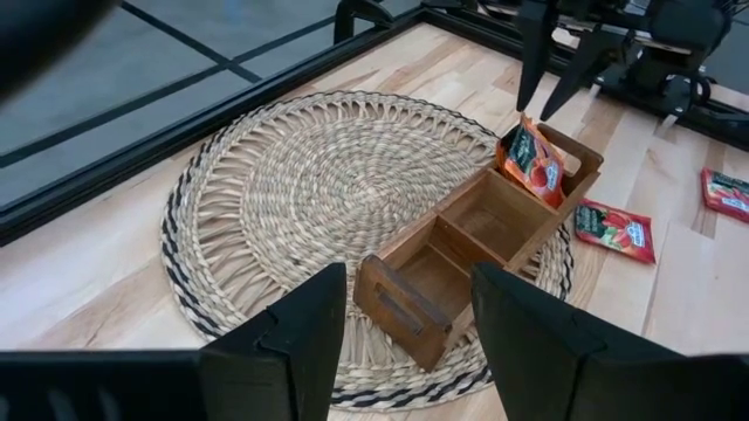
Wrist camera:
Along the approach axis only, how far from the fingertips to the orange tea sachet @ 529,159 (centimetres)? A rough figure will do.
24 centimeters

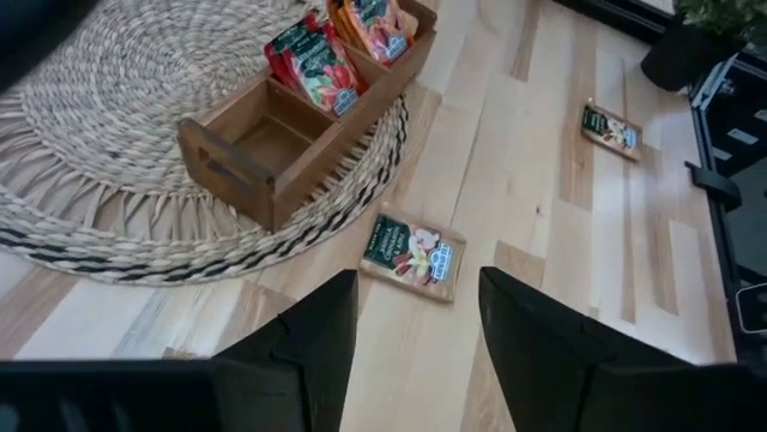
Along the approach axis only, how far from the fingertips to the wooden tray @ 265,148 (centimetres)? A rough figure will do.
21 centimeters

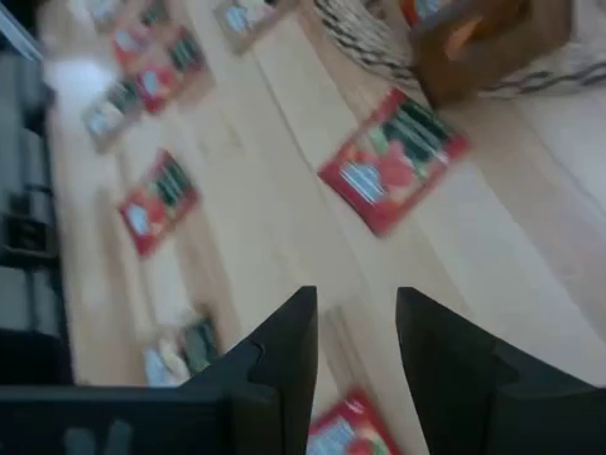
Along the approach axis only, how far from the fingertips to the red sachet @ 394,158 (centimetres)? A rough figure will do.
16 centimeters

